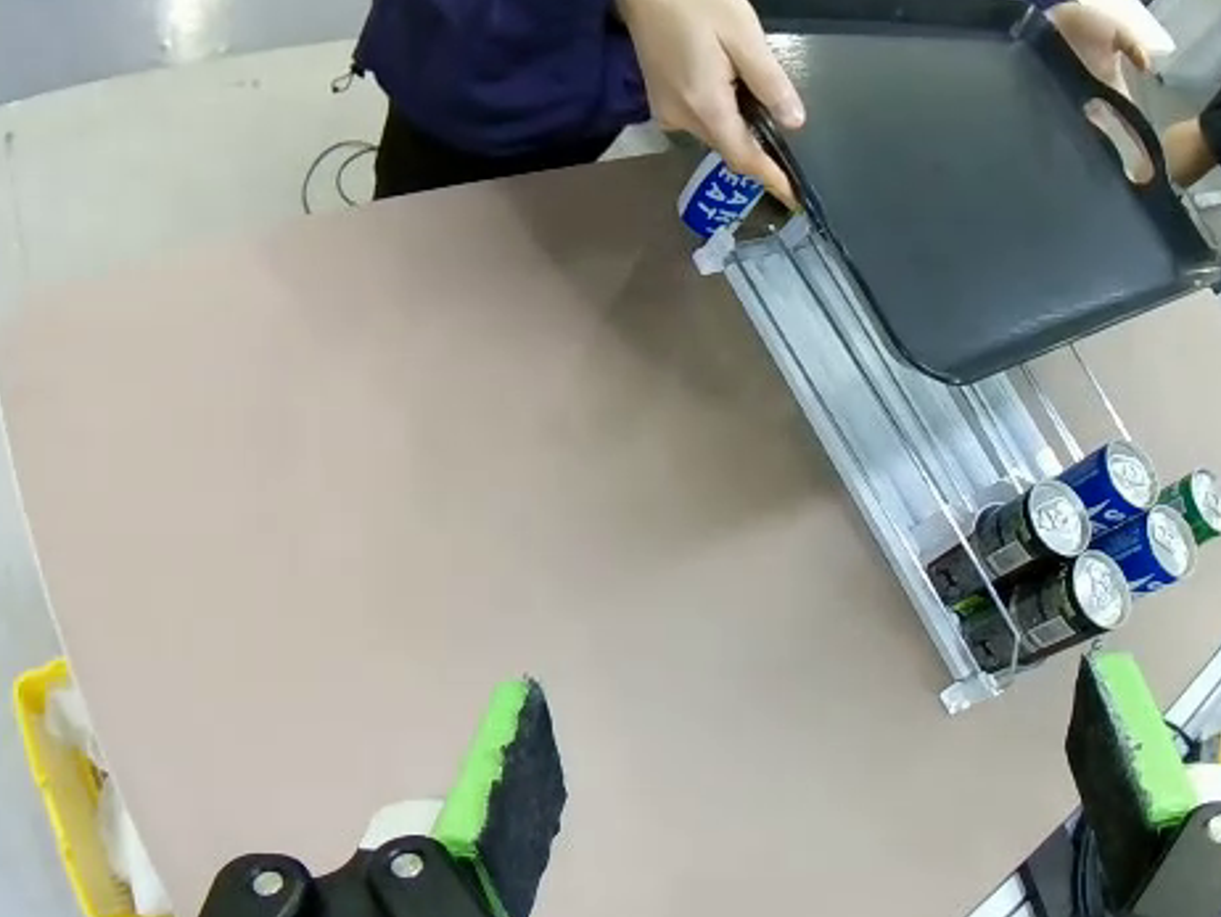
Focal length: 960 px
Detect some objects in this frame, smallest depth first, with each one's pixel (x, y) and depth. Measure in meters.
1. black can: [1084, 598], 0.557 m
2. black can: [1045, 524], 0.570 m
3. blue can: [1153, 550], 0.584 m
4. blue can: [1116, 482], 0.596 m
5. metal can rack: [918, 455], 0.711 m

